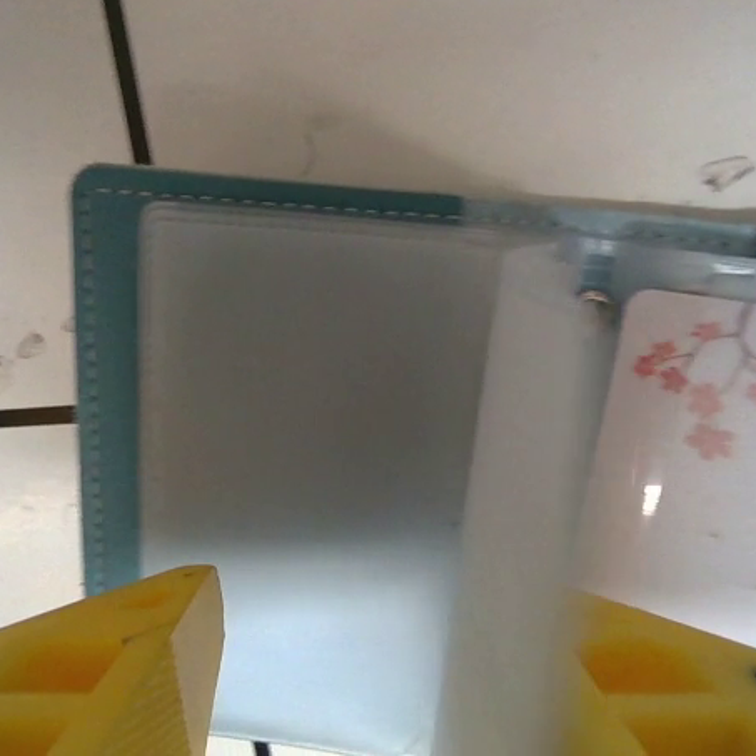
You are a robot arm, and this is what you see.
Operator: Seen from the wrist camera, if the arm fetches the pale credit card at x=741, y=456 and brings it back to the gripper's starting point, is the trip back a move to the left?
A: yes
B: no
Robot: A
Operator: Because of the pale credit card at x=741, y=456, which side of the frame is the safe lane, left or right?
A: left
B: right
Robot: A
